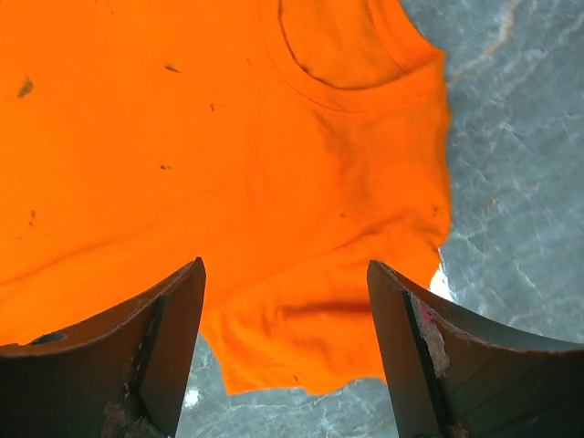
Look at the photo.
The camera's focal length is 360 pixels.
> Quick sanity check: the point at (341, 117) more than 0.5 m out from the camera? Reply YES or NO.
NO.
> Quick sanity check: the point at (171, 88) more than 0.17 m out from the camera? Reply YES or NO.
YES.
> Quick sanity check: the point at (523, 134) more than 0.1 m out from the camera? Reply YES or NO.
YES.
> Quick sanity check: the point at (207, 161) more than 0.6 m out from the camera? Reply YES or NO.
NO.
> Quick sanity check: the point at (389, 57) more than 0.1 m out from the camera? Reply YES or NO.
YES.
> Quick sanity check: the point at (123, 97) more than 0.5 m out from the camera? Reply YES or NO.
NO.
